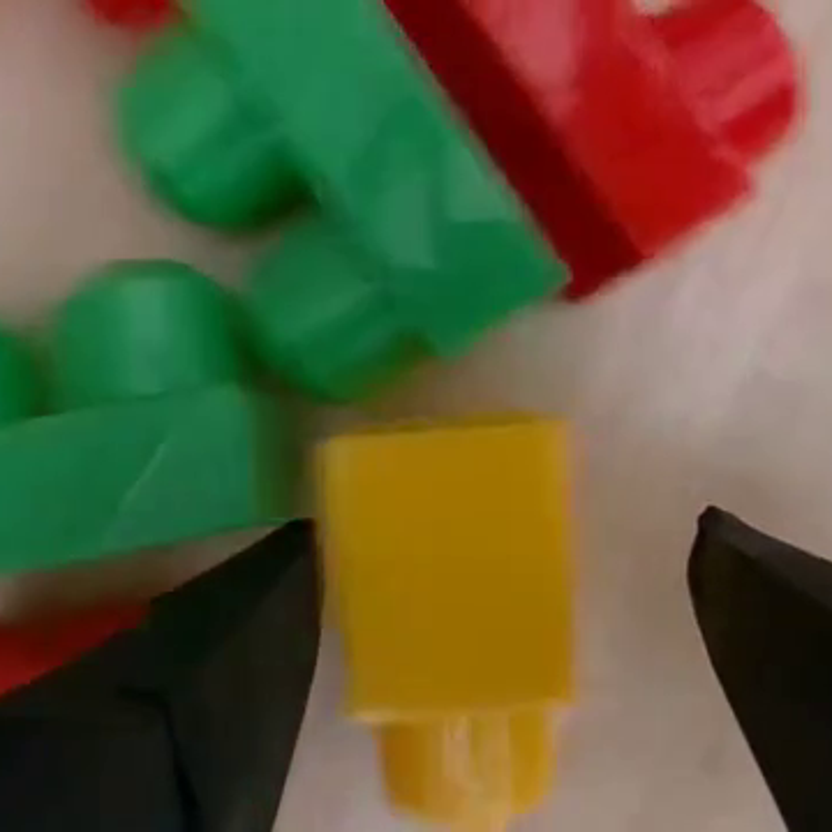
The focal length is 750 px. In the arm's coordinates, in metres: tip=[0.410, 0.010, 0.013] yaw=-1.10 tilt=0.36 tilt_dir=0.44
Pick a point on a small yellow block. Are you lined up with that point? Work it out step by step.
Small yellow block: pixel (442, 567)
Where the gripper would land: (507, 546)
Offset right in the picture ≈ -0.010 m
Offset up in the picture ≈ 0.001 m
Picture right, in the arm's axes = (cos(yaw), sin(yaw)) = (cos(-1.10), sin(-1.10)) = (0.454, -0.891)
Picture up, in the arm's axes = (-sin(yaw), cos(yaw)) = (0.891, 0.454)
Move = offset right × picture right + offset up × picture up = -0.010 × (0.454, -0.891) + 0.001 × (0.891, 0.454) = (-0.004, 0.009) m
Goal = tip + move = (0.410, 0.010) + (-0.004, 0.009) = (0.406, 0.019) m
Distance to move = √((-0.004)² + 0.009²) = 0.010 m
Lined up (within 0.02 m)? 0.010 < 0.02, so yes
